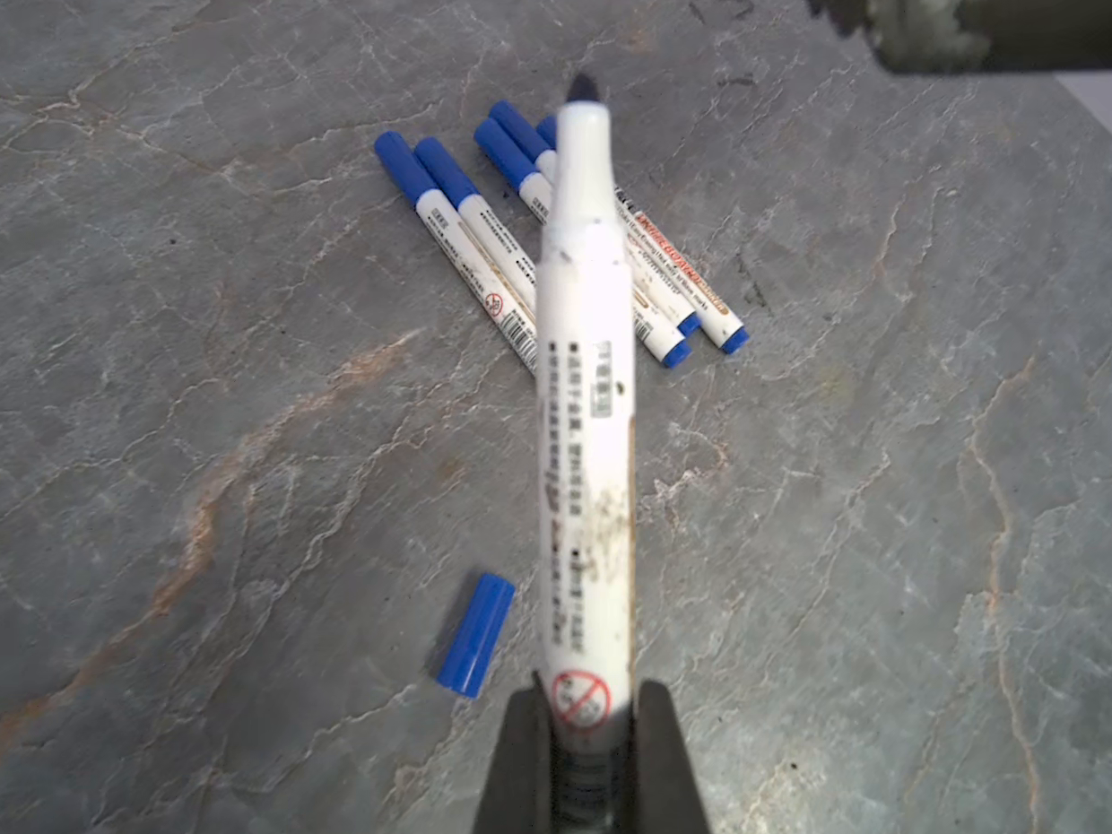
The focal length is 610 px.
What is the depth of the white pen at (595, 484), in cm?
8.1
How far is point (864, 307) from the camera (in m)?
0.305
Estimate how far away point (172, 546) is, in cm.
19.2
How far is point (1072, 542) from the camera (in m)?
0.277
